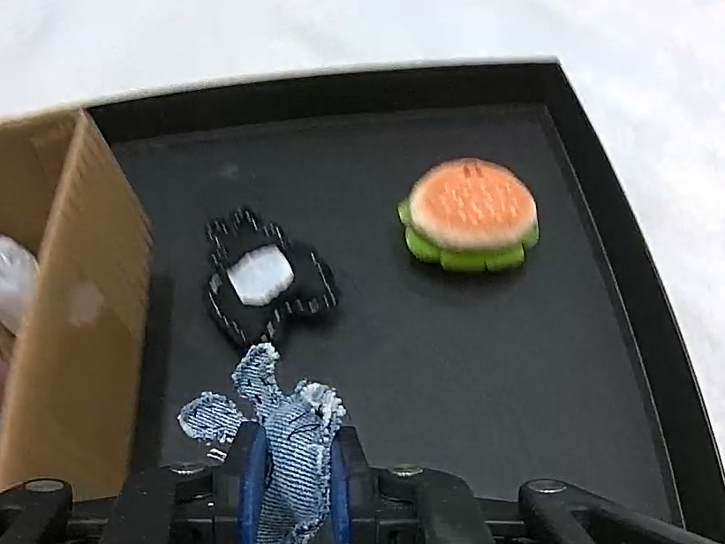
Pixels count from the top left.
[request] camera fixed. does the black tray seen at (592,405) move left or right to get centred horizontally?
[reply] left
[request] one word, left or right: which side of the plush burger seen at (468,215) is the black plush seen at (269,277) on in the picture?
[reply] left
[request] The plush burger seen at (468,215) remains still. In the picture, must the black tray seen at (592,405) travel down or up to get to it?
[reply] up
[request] The plush burger seen at (468,215) is where the frayed denim toy seen at (283,449) needs to go. Does it have to move closer to the camera or farther from the camera?
[reply] farther
[request] Is the plush burger seen at (468,215) positioned on the right or on the left of the frayed denim toy seen at (283,449), as seen in the image?
[reply] right
[request] To end up at the black tray seen at (592,405), does the frayed denim toy seen at (283,449) have to move farther from the camera or closer to it?
[reply] farther
[request] in the photo, does the black plush seen at (269,277) have to go down or up to get to the frayed denim toy seen at (283,449)?
[reply] down
[request] Based on the image, is the black plush seen at (269,277) less than 2.6 inches across? Yes or no?
[reply] yes
